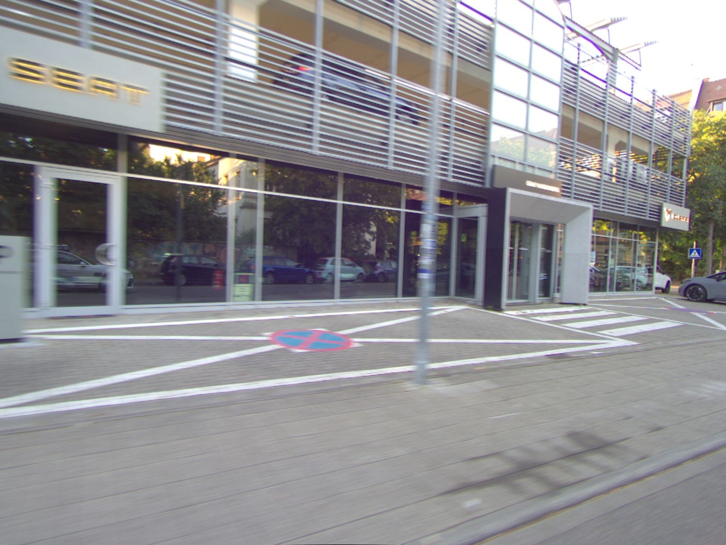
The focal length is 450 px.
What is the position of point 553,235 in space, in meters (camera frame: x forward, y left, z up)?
(17.12, -7.15, 1.32)

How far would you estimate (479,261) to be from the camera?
12.7 metres

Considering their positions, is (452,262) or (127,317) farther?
(452,262)

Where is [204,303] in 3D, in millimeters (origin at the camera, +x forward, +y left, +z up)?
(8955, 3223, -600)

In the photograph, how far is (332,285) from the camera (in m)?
10.9

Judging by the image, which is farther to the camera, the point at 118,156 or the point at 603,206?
the point at 603,206

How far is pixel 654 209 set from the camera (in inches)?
889

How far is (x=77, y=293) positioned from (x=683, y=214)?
25.3 m

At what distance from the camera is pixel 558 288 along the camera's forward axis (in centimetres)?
1461

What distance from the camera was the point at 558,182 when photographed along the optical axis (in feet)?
51.5

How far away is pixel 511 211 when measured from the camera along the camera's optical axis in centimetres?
1266

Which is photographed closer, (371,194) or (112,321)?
(112,321)

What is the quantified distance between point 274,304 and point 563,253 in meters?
9.66

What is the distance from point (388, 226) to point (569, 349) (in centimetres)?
2497

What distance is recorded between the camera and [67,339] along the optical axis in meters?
5.97

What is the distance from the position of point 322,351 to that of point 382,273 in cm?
1458

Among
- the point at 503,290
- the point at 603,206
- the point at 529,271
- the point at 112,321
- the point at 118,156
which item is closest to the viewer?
the point at 112,321

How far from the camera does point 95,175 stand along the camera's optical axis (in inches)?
300

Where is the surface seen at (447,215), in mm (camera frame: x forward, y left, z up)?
(13490, -2518, 1644)

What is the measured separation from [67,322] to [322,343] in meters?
4.08

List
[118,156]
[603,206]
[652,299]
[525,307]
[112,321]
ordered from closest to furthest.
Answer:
[112,321] → [118,156] → [525,307] → [652,299] → [603,206]

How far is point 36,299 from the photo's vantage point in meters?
7.21

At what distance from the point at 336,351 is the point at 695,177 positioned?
24931 mm
